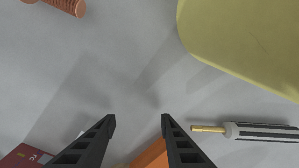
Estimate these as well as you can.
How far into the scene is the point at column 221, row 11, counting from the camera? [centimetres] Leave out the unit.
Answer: 3.8
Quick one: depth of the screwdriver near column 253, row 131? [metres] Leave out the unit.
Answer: 0.113
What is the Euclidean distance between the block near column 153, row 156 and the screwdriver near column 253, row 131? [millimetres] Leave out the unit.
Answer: 97
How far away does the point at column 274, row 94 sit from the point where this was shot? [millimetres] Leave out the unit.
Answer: 116
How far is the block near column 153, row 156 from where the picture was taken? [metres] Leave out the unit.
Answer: 0.121
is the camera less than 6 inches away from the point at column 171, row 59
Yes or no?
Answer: Yes.
